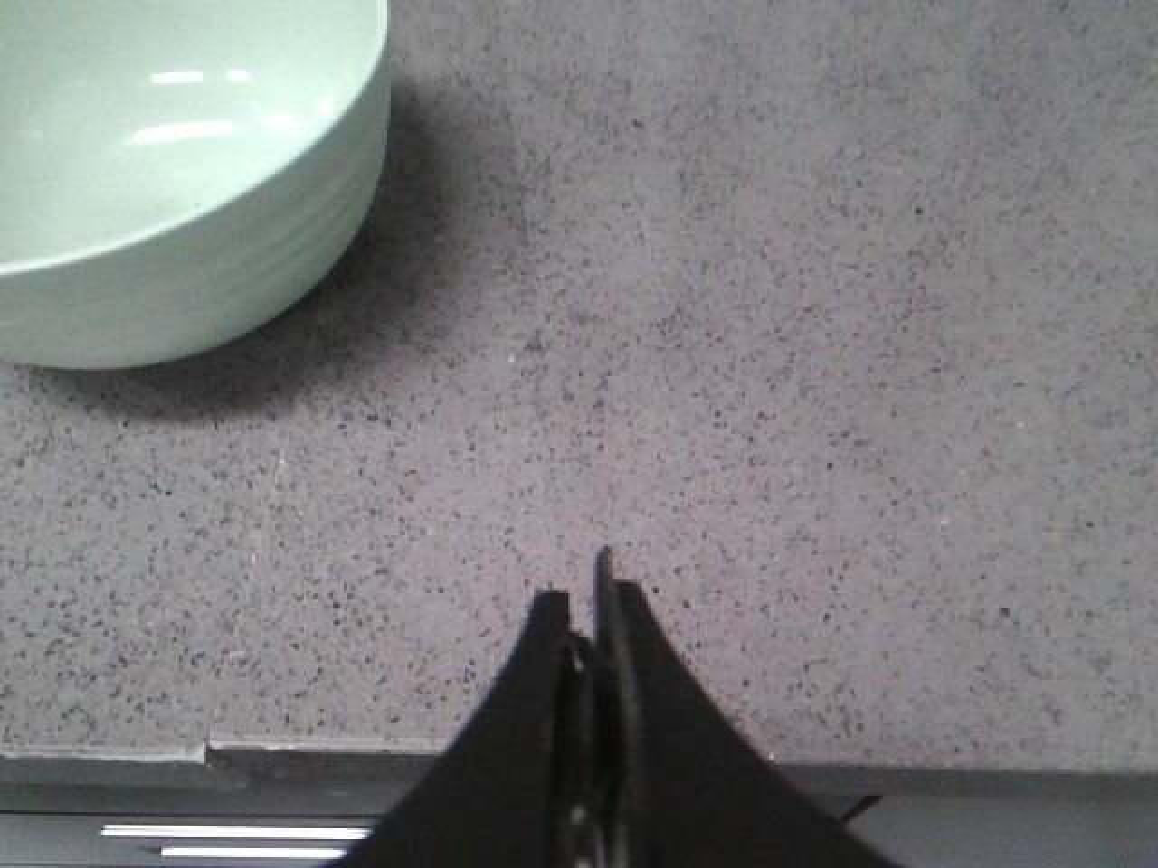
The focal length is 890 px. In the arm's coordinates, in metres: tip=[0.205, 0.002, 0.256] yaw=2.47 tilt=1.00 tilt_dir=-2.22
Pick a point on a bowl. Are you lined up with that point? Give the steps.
Bowl: pixel (194, 145)
Going straight down, the gripper lands at: (620, 866)
Gap right in the image ≈ -0.164 m
Gap up in the image ≈ 0.271 m
Image right, in the arm's axes = (cos(yaw), sin(yaw)) = (cos(2.47), sin(2.47)) = (-0.783, 0.622)
Image up, in the arm's axes = (-sin(yaw), cos(yaw)) = (-0.622, -0.783)
Move = gap right × image right + gap up × image up = -0.164 × (-0.783, 0.622) + 0.271 × (-0.622, -0.783) = (-0.040, -0.314) m
Goal = tip + move = (0.205, 0.002) + (-0.040, -0.314) = (0.165, -0.312) m
Distance to move = √((-0.040)² + (-0.314)²) = 0.317 m
Lined up (within 0.02 m)? 0.317 ≥ 0.02, so no
